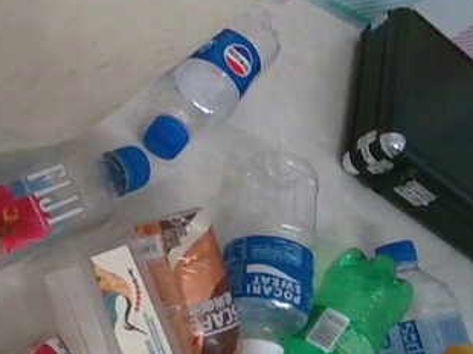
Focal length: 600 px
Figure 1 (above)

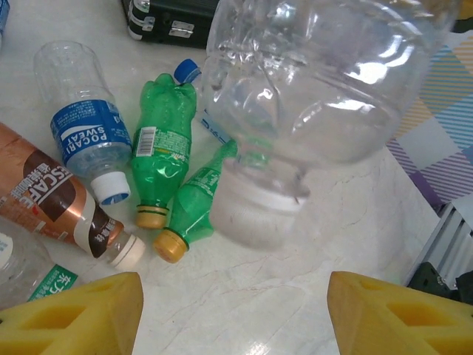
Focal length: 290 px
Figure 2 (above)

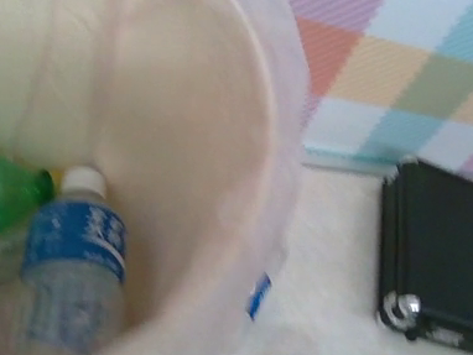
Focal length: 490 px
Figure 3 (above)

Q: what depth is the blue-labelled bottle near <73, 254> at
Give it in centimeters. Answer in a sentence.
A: The distance between the lens and the blue-labelled bottle near <73, 254> is 30.8 centimeters.
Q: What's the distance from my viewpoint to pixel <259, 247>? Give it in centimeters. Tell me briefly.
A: Along the camera's viewing axis, pixel <259, 247> is 15.7 centimeters out.
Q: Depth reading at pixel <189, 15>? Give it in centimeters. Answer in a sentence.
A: From the viewpoint of this photo, pixel <189, 15> is 24.1 centimeters away.
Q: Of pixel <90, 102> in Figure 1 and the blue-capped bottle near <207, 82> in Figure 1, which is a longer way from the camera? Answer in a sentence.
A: As for pixel <90, 102> in Figure 1 and the blue-capped bottle near <207, 82> in Figure 1, the farther away is the blue-capped bottle near <207, 82> in Figure 1.
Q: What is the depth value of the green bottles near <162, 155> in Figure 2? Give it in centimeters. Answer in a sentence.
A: As far as I can tell, the green bottles near <162, 155> in Figure 2 is 28.0 centimeters from the camera.
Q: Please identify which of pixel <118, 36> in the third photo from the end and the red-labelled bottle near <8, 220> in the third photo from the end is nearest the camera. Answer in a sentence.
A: Of pixel <118, 36> in the third photo from the end and the red-labelled bottle near <8, 220> in the third photo from the end, the one in front from the camera's view is pixel <118, 36> in the third photo from the end.
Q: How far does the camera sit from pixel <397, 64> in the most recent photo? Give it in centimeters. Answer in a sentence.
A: The range from the camera to pixel <397, 64> in the most recent photo is 52.4 centimeters.
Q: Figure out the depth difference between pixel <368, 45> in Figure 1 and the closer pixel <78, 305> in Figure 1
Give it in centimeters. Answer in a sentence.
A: Measured from the camera, pixel <368, 45> in Figure 1 sits behind pixel <78, 305> in Figure 1 by 34.8 centimeters.
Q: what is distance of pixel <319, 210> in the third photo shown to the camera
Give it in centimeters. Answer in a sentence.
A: The range from the camera to pixel <319, 210> in the third photo shown is 56.0 centimeters.
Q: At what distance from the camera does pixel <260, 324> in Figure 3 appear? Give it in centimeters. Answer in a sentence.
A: Measured from the camera, pixel <260, 324> in Figure 3 is 45.8 centimeters away.
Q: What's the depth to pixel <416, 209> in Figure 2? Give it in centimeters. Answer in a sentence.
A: The distance from the camera to pixel <416, 209> in Figure 2 is 54.9 centimeters.
